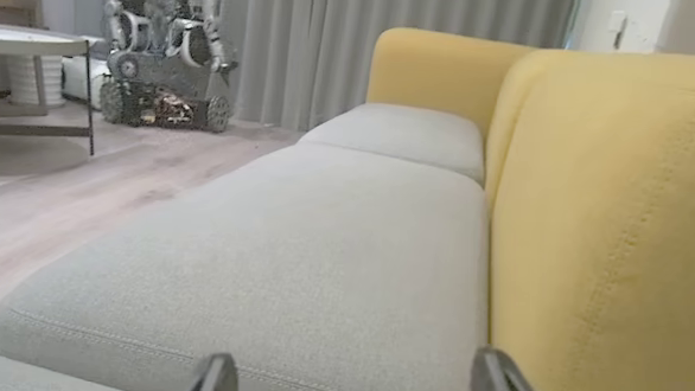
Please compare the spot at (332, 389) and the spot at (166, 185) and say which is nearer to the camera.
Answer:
the spot at (332, 389)
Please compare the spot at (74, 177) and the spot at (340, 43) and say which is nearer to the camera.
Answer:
the spot at (74, 177)
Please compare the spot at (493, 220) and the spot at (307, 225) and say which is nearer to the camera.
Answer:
the spot at (307, 225)
